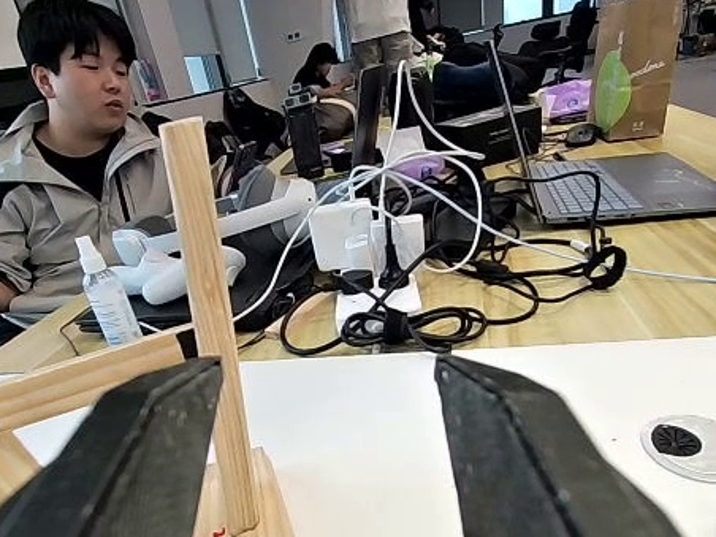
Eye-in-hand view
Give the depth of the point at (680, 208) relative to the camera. 65.2 cm
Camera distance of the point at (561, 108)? 136.6 cm
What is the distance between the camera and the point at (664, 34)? 100.2 cm
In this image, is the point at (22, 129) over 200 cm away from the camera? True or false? False
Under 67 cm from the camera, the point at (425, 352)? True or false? True
